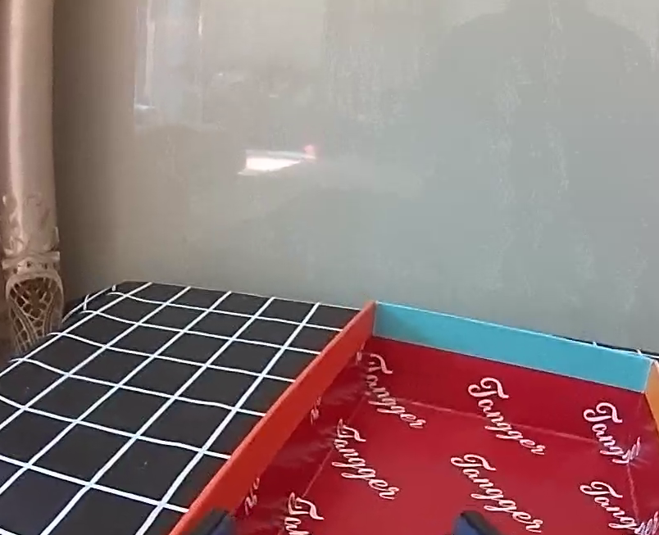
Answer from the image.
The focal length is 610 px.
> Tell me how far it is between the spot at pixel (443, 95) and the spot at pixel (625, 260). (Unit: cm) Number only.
21.2
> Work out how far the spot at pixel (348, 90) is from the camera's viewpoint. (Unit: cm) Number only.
51.8
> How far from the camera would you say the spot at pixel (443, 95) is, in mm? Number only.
501
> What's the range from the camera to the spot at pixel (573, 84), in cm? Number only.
47.3
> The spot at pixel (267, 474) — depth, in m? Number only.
0.218
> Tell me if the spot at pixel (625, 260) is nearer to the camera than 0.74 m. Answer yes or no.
Yes.
